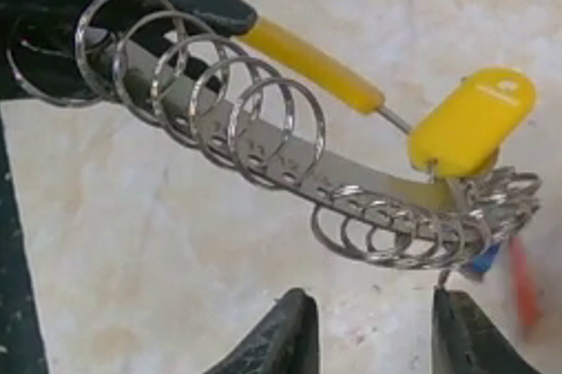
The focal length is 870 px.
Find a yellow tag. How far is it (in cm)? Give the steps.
Position in the image: (459, 138)
Endpoints: (447, 99), (498, 149)
Span in pixels = sqrt((498 - 447)**2 + (149 - 99)**2) = 71 px
Real span ~ 2.1 cm
Depth = focal length * real span / span in pixels = 870 * 2.1 / 71 = 25.7 cm
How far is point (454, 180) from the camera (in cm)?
23.0
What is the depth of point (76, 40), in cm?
15.8
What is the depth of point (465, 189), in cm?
22.7
